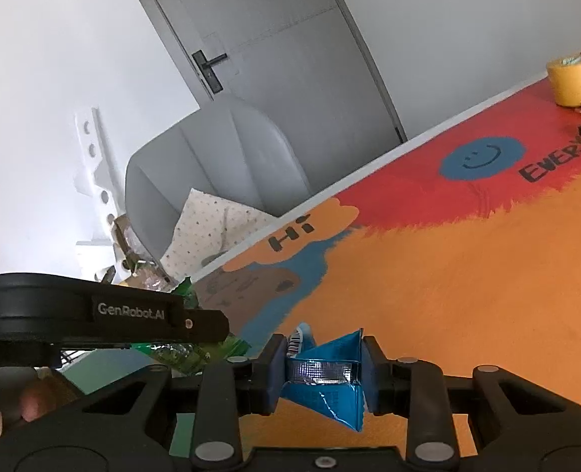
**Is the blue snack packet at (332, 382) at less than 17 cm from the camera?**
yep

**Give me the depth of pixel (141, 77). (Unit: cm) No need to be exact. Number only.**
159

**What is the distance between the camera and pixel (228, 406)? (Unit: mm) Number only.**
72

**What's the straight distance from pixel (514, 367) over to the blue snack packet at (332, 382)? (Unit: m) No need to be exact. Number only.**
0.11

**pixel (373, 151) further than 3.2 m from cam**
nope

